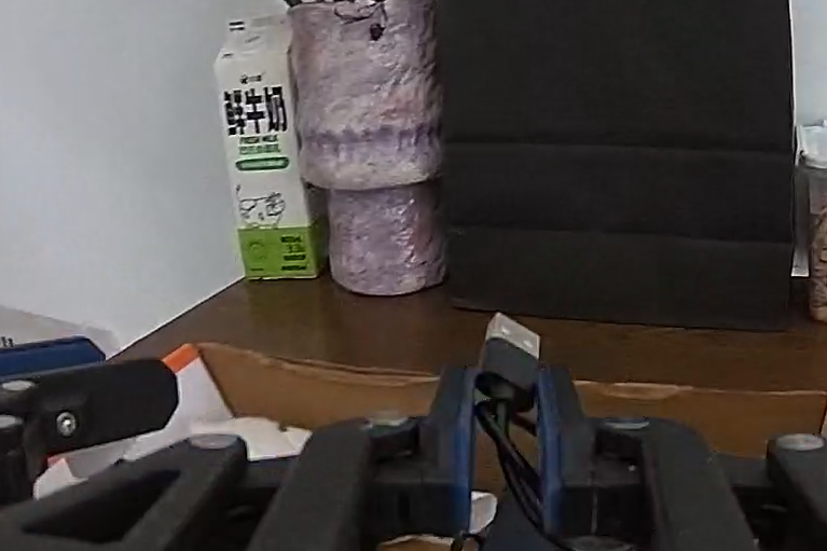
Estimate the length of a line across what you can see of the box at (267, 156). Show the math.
Real span ≈ 23.1 cm
Edges: (247, 19), (285, 277)
Apparent span = √((285 − 247)² + (277 − 19)²) = 261 px
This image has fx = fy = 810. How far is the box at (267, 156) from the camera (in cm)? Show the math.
Depth = focal length × real span / apparent span = 810 × 23.1 / 261 = 71.7 cm
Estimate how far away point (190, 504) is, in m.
0.072
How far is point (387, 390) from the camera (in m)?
0.371
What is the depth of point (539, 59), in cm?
55.1
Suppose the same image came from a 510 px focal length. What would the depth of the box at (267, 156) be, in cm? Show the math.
Depth = focal length × real span / apparent span = 510 × 23.1 / 261 = 45.1 cm
